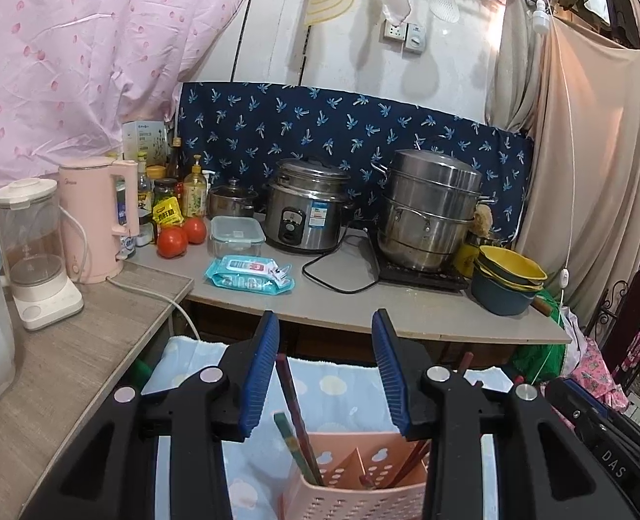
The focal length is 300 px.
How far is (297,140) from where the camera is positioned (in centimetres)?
105.1

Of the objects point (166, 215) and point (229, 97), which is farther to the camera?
point (229, 97)

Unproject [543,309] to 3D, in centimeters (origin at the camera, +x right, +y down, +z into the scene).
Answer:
(74.8, 18.0, 80.0)

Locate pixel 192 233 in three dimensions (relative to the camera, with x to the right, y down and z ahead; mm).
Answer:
(-367, -72, 815)

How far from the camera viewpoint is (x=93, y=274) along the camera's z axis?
0.495 metres

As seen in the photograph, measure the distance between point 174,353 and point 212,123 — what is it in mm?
916

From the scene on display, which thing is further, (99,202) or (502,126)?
(502,126)

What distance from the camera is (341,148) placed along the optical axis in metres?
1.053

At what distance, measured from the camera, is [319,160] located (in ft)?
3.532

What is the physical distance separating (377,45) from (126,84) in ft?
3.139

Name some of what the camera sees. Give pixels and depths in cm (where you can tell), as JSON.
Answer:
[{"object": "pink kettle", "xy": [93, 219], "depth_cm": 46.4}, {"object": "counter", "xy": [373, 308]}, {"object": "blender", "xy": [35, 254]}, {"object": "steel steamer pot", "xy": [429, 210], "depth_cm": 76.0}, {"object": "light blue patterned cloth", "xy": [333, 386], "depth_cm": 48.0}, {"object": "wipes pack", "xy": [248, 273], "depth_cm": 66.8}]

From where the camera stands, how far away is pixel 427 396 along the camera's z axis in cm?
7.4

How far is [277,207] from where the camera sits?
869 mm

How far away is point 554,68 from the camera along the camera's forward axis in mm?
734

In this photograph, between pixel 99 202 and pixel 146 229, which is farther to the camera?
pixel 146 229

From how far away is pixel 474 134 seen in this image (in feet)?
3.273

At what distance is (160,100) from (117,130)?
21.2cm

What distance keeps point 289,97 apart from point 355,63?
32.0 cm
